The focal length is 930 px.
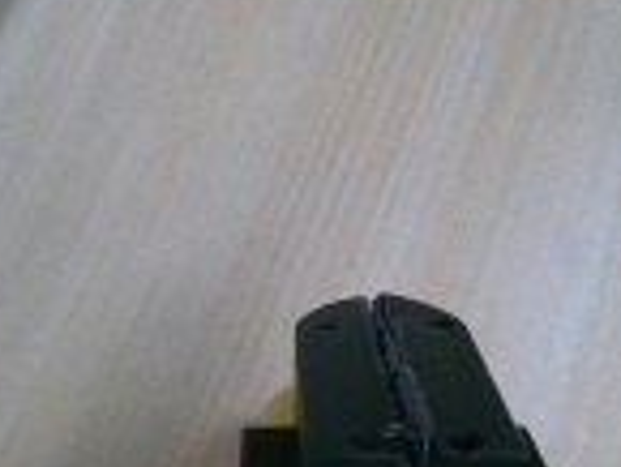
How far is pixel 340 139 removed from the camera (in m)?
0.16

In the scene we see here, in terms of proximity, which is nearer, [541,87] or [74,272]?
[74,272]

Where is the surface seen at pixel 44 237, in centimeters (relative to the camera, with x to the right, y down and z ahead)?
(-4.1, 0.1, 14.5)

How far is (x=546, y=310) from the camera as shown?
0.516ft

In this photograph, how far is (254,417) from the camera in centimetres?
14.1

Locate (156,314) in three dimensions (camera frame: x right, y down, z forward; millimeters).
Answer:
(-24, 13, 144)

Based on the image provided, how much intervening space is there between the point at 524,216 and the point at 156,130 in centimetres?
6.5

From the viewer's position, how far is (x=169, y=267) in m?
0.15

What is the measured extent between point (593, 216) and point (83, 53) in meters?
0.09

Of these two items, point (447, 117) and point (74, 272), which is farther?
point (447, 117)

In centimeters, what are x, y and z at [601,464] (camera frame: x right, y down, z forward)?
(4.7, 3.8, 14.9)

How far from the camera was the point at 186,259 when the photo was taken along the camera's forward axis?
0.15 meters

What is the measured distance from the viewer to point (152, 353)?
0.14 m

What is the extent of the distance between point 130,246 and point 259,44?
44 mm

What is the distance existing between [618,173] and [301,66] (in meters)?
0.06

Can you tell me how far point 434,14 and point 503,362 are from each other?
0.216 ft

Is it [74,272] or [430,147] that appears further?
[430,147]

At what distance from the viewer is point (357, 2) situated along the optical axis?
0.568ft

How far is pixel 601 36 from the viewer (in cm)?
18.1

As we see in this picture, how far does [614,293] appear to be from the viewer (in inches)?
6.35

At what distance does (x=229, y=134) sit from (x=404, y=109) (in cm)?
3.2
